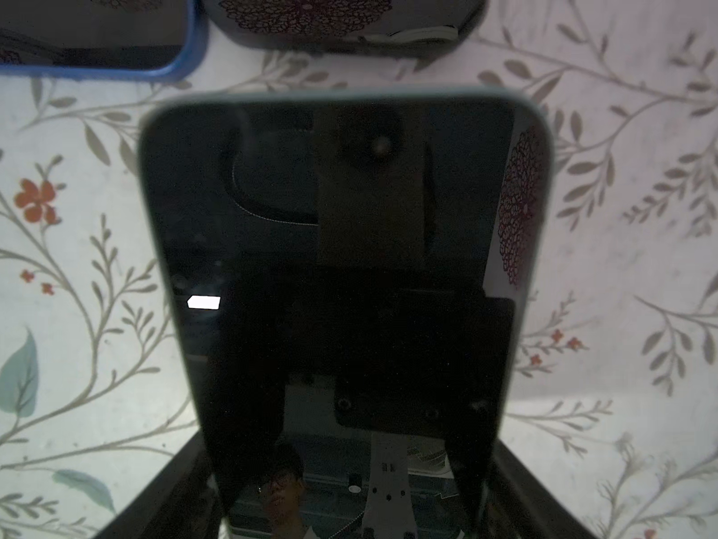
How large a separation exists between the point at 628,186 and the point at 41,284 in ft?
0.615

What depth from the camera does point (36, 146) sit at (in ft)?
0.273

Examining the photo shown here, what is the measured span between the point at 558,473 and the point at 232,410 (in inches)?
4.85

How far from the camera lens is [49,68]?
0.074 metres

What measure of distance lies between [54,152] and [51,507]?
0.125 meters

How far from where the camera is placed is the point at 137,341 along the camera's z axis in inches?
3.89

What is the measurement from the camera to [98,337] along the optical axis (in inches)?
3.85

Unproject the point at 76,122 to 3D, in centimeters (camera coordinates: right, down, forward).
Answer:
(-8.2, -4.0, 8.3)

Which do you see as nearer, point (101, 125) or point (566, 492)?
point (101, 125)

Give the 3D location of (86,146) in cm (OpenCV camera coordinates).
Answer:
(-8.0, -3.4, 8.4)

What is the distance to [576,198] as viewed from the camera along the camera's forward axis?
9.5 cm

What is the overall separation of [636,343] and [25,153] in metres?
0.203

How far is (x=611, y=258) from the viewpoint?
0.101m

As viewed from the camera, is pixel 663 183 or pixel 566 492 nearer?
pixel 663 183

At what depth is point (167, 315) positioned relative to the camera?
97mm

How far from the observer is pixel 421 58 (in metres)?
0.084

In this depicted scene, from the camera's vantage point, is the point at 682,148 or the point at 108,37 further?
the point at 682,148

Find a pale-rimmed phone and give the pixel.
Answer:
(339, 209)
